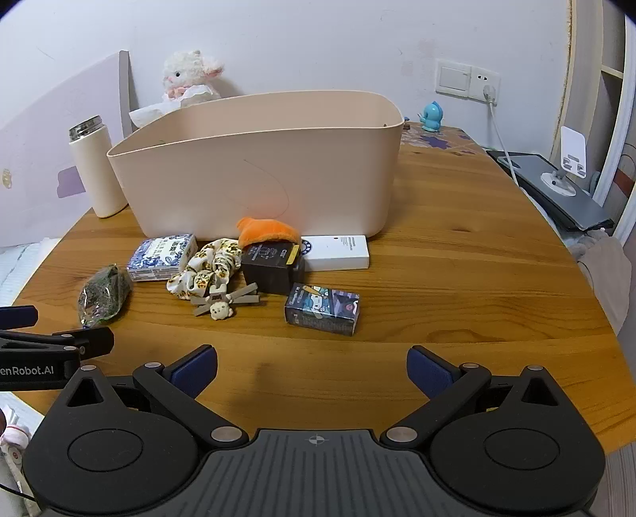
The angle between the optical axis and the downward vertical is 49 deg.
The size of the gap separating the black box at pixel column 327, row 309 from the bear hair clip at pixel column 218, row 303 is 1.0 in.
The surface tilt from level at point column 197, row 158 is 85 deg.
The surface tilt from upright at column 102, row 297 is 55 deg.
